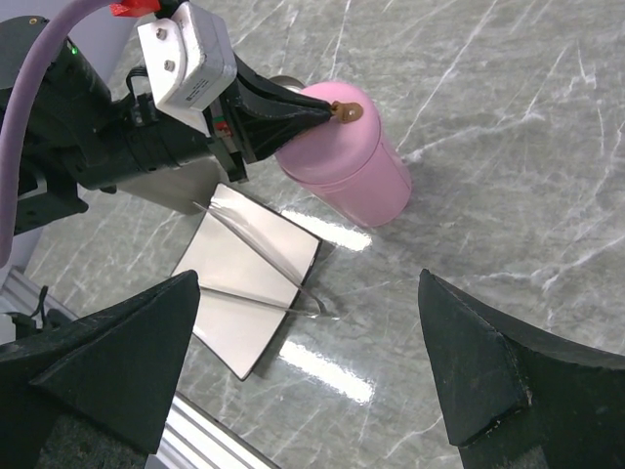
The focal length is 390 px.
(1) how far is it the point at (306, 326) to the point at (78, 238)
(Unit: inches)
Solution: 21.5 inches
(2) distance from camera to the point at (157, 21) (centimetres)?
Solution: 20.4 centimetres
